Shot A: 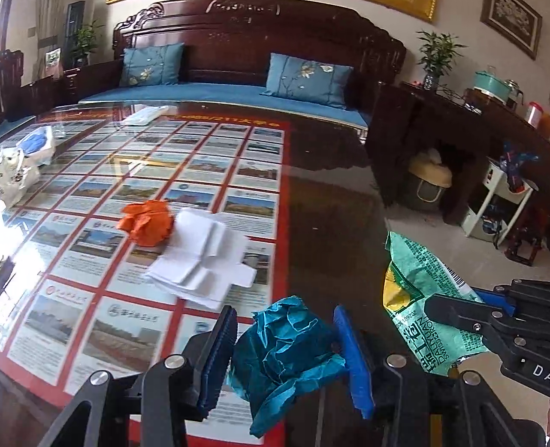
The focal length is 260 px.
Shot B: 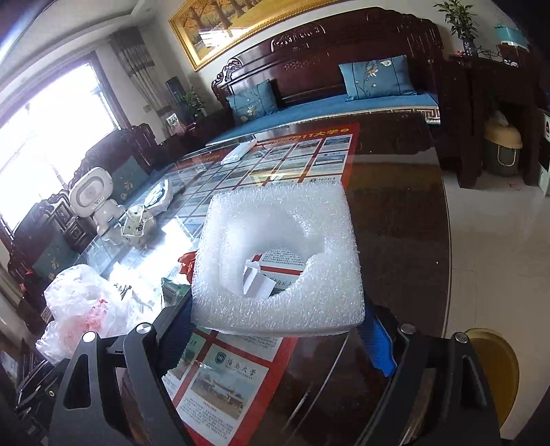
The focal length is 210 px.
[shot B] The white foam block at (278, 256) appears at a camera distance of 0.26 metres.
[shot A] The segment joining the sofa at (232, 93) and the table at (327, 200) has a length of 1.26 metres.
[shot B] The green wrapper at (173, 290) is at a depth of 0.22 metres.
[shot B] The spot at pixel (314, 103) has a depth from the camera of 1.42 metres.
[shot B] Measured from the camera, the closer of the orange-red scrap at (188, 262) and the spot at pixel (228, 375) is the spot at pixel (228, 375).
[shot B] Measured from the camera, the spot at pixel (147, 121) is 1.92 metres away.
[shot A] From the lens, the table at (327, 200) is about 0.39 metres away.
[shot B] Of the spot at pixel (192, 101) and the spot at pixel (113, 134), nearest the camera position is the spot at pixel (113, 134).
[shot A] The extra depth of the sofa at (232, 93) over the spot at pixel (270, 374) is 1.28 metres.
